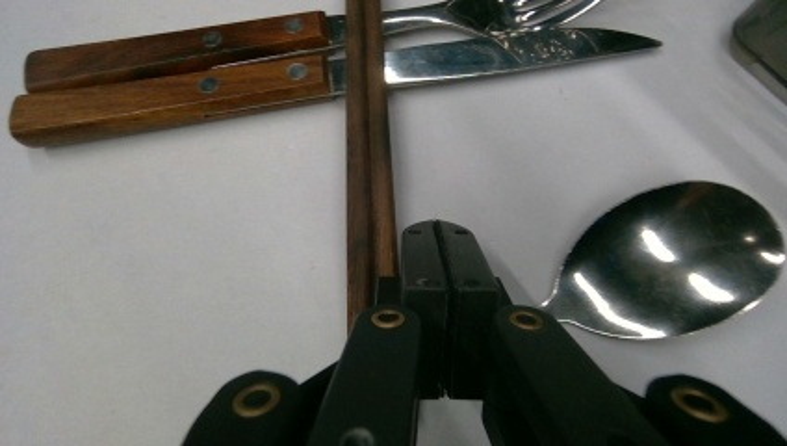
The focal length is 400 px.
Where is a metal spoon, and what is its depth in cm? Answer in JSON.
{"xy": [676, 261], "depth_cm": 9.5}
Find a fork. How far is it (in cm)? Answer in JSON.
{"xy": [180, 51], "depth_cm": 12.6}
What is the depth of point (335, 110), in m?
0.129
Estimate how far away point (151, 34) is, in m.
0.142
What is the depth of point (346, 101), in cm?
12.4
